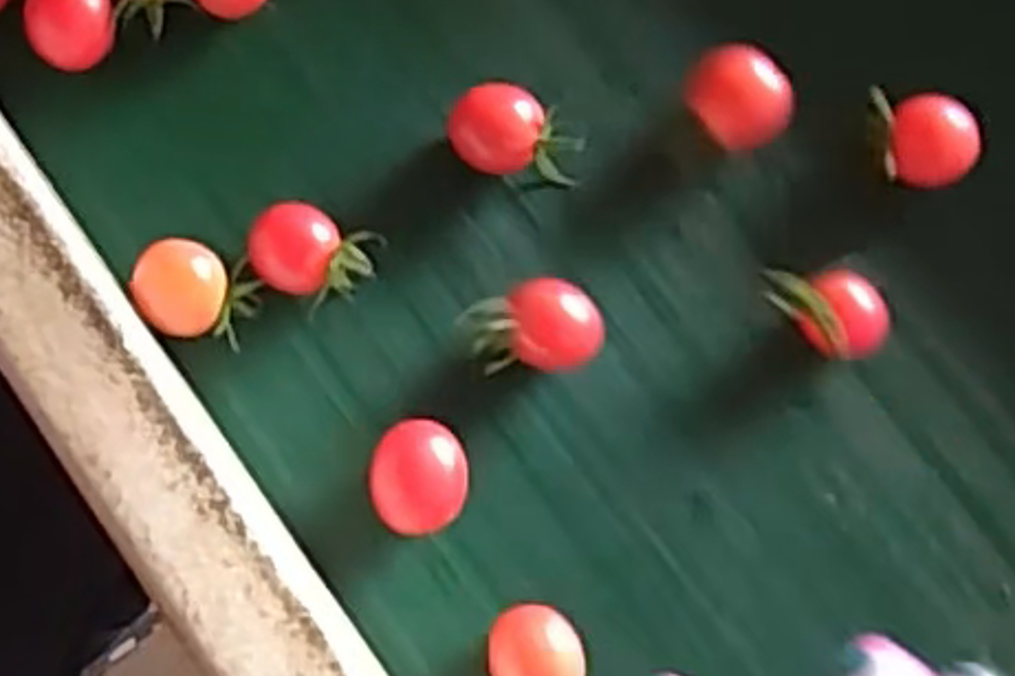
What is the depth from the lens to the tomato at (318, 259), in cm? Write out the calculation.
Edges: (244, 251), (377, 251)
Actual span across the view ≈ 3.7 cm
Apparent span = 377 - 244 = 133 px
Focal length ≈ 1310 px
Distance = focal length · actual span / apparent span = 1310 · 3.7 / 133 = 36.4 cm
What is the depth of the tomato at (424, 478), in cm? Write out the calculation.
Edges: (418, 417), (418, 539)
Actual span across the view ≈ 3.3 cm
Apparent span = 539 - 417 = 122 px
Distance = focal length · actual span / apparent span = 1310 · 3.3 / 122 = 35.4 cm
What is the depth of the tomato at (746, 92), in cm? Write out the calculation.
Edges: (683, 99), (795, 99)
Actual span across the view ≈ 3.2 cm
Apparent span = 795 - 683 = 112 px
Distance = focal length · actual span / apparent span = 1310 · 3.2 / 112 = 37.4 cm
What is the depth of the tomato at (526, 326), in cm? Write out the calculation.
Edges: (464, 327), (606, 327)
Actual span across the view ≈ 3.9 cm
Apparent span = 606 - 464 = 142 px
Distance = focal length · actual span / apparent span = 1310 · 3.9 / 142 = 36.0 cm
